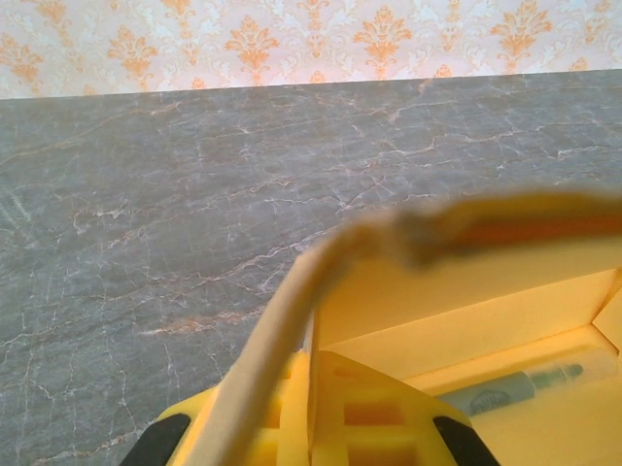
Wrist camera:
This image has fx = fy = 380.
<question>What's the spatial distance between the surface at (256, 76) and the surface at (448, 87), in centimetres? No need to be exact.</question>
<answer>I'd say 21cm.</answer>
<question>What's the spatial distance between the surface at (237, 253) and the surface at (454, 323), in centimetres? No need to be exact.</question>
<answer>I'd say 14cm.</answer>
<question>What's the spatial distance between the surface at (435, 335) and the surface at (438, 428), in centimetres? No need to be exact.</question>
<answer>I'd say 8cm.</answer>
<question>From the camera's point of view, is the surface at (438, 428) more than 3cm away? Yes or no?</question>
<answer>Yes.</answer>
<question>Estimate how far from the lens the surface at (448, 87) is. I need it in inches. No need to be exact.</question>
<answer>Estimated at 15in.</answer>
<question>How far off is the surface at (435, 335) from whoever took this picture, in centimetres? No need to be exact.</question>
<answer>It's 14cm away.</answer>
